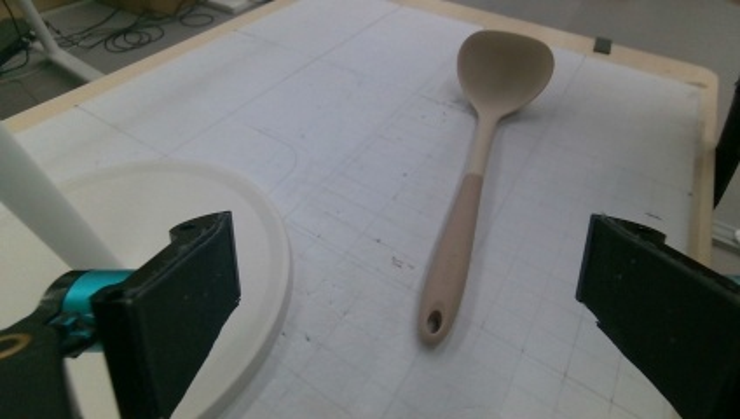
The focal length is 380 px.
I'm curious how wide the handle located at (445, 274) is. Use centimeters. The handle located at (445, 274): about 2.1 centimeters.
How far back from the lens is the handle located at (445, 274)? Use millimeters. It's roughly 223 millimeters from the lens.
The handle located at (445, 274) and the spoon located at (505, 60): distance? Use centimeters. Estimated: 23.3 centimeters.
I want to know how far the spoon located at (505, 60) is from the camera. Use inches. It's roughly 13.8 inches from the lens.
